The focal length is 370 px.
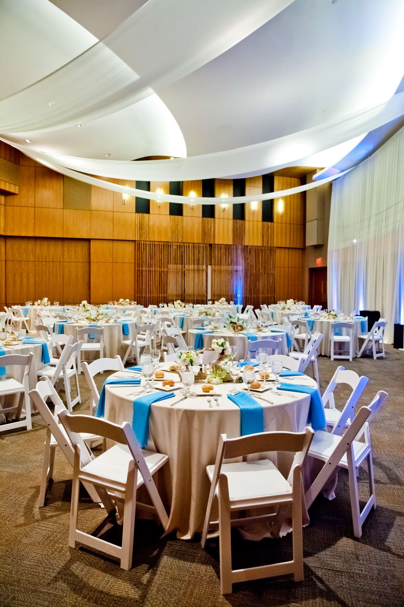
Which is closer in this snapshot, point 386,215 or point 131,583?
point 131,583

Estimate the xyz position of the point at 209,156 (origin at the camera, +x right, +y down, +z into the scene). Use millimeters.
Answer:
(168, -3085, 7793)

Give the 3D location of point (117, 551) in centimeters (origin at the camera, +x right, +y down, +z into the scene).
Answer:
(-47, 140, 208)

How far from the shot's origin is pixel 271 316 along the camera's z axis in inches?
467

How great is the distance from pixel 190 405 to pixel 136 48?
3.89 metres

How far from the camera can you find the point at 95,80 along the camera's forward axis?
14.6ft

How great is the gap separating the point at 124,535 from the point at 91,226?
14.3 metres

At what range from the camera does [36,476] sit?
3145 millimetres

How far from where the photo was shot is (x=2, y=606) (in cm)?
185

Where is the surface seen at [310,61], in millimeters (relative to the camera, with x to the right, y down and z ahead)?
(2061, -4579, 6992)

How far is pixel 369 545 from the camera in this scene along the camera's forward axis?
7.63 ft

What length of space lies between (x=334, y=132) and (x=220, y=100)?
276 centimetres

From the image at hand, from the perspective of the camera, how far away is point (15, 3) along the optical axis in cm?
627

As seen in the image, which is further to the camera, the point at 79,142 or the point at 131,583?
the point at 79,142

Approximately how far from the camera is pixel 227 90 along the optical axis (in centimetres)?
795

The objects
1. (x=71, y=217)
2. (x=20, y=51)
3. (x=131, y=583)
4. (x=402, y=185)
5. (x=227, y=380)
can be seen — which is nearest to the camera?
(x=131, y=583)

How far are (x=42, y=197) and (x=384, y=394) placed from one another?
15135 millimetres

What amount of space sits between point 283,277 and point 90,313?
36.7 ft

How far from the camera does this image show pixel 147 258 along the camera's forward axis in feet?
51.7

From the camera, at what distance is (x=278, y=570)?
197 cm

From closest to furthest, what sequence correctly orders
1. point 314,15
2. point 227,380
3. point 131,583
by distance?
point 131,583
point 227,380
point 314,15

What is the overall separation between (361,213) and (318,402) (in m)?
12.8

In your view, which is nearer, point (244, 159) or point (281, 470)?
point (281, 470)
